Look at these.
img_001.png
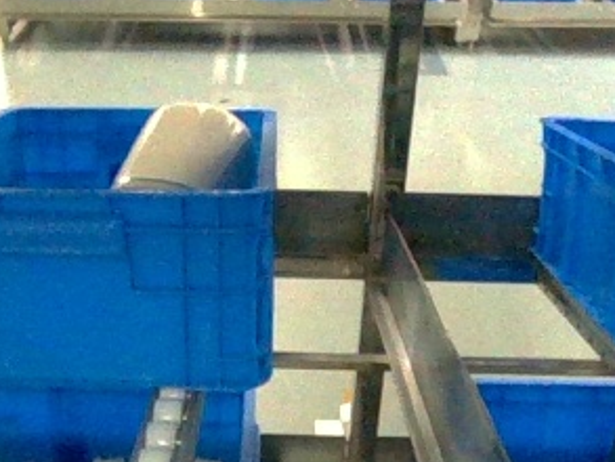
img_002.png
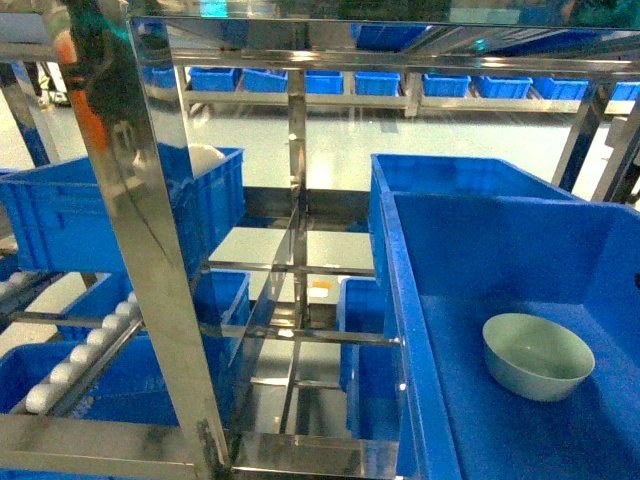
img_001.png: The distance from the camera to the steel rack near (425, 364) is 760 millimeters.
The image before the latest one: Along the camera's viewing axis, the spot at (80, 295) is 634 millimeters out.
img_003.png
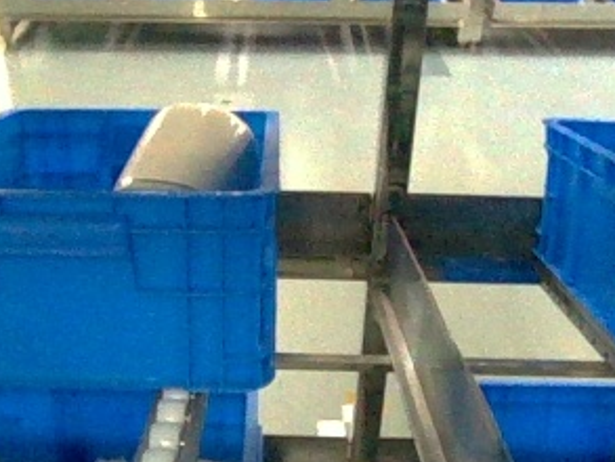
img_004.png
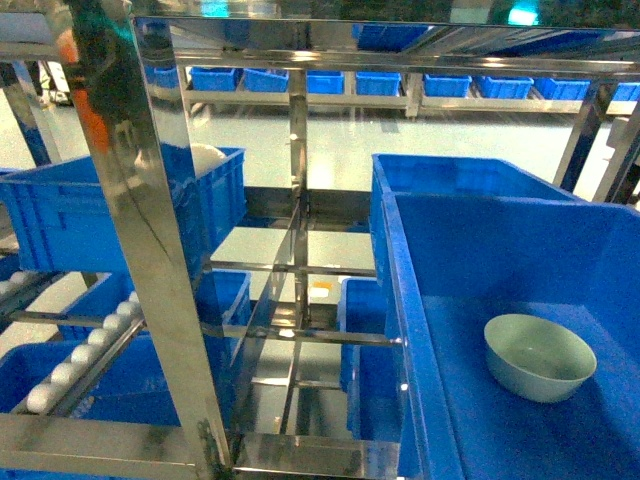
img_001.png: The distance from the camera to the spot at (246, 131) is 938 millimeters.
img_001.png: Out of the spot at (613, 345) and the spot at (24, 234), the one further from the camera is the spot at (613, 345).
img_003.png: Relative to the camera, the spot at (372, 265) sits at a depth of 1042 millimeters.
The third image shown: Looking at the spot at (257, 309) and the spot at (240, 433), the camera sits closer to the spot at (257, 309).
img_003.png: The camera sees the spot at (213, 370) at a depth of 660 millimeters.
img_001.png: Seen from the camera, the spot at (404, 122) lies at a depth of 985 millimeters.
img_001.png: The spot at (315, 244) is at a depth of 1071 millimeters.
